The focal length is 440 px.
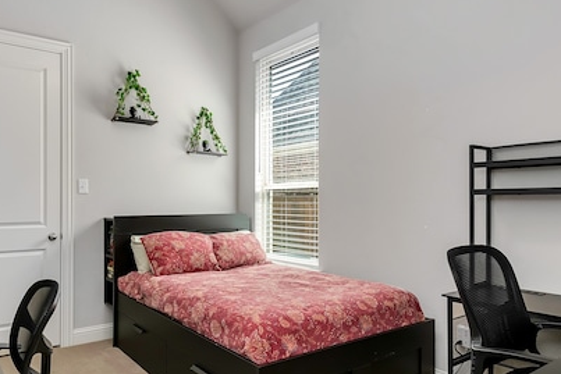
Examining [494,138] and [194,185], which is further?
[194,185]

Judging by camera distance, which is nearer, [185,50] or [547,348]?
[547,348]

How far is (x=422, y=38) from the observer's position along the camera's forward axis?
300cm

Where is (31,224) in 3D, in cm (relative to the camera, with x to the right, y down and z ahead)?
(-195, 29, 324)

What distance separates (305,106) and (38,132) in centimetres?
222

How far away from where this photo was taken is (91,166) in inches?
139

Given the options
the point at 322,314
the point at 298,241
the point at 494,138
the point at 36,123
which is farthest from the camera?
the point at 298,241

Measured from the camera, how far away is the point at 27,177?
323 cm

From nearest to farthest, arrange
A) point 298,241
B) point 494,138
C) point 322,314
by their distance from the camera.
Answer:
1. point 322,314
2. point 494,138
3. point 298,241

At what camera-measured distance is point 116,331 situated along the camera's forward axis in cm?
343

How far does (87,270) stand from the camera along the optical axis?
11.6 ft

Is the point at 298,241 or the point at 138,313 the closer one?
the point at 138,313

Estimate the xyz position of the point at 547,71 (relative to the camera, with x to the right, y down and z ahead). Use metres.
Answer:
(1.38, -0.60, 2.45)

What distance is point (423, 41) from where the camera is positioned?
2.99 m

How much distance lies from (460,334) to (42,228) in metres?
3.05

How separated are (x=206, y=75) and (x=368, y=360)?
305 cm

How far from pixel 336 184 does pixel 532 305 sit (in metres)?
1.63

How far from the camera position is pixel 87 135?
11.5ft

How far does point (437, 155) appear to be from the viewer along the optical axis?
2.90 meters

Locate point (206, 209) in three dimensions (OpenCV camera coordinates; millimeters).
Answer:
(-743, 222, 4288)

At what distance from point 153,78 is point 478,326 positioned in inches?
127

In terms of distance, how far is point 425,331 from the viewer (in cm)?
270

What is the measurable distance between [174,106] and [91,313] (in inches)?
78.4
